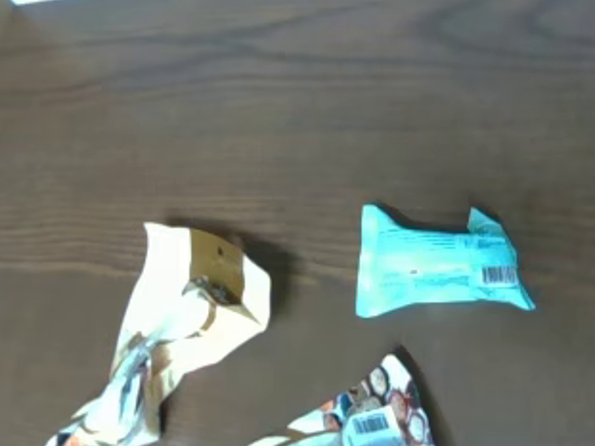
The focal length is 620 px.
Check: the barcode near (496, 276) nearer than 100 centimetres to camera?
yes
Say which is more distant from the camera: the spot at pixel (506, 379) or the spot at pixel (54, 180).
spot at pixel (54, 180)
Depth reading at the spot at pixel (414, 312)? Measure in cm. Just the number.
47.0
